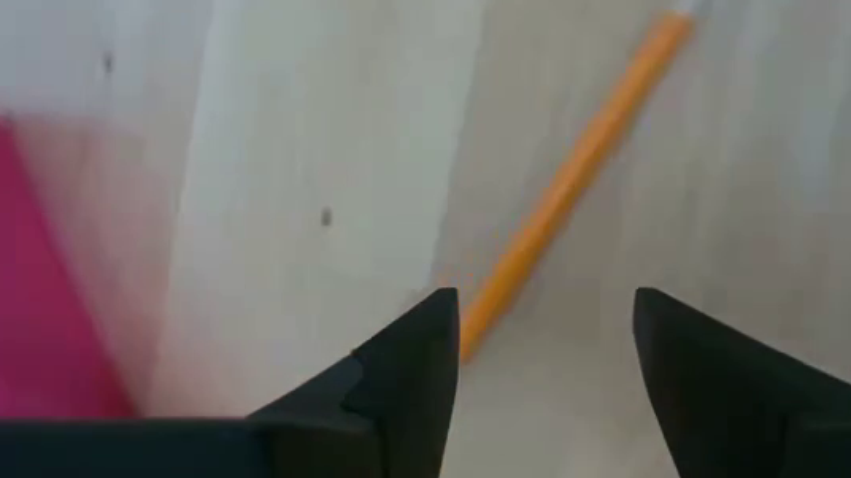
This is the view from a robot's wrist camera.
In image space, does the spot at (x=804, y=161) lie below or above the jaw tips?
above
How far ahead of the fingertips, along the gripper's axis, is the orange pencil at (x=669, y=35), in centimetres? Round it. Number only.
4
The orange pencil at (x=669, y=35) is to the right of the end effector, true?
yes
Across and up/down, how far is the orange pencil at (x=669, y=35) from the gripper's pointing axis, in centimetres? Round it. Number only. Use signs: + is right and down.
[3, -6]
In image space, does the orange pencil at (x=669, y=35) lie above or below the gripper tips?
above
